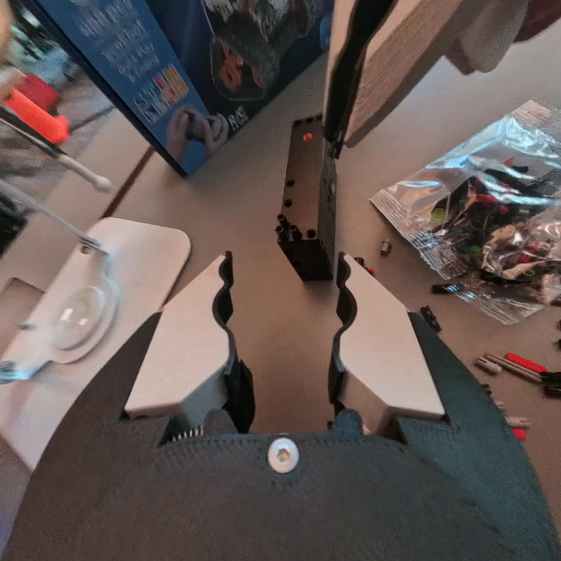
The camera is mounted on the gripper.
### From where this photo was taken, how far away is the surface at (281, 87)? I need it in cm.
I'd estimate 29.6 cm.

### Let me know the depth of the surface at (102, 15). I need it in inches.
About 7.0 in.

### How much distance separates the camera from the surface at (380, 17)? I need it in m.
I'd estimate 0.088 m.

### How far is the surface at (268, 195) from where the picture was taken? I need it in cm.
24.1 cm from the camera.

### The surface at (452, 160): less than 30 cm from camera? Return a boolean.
True

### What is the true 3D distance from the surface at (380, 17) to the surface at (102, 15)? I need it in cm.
About 20.4 cm apart.

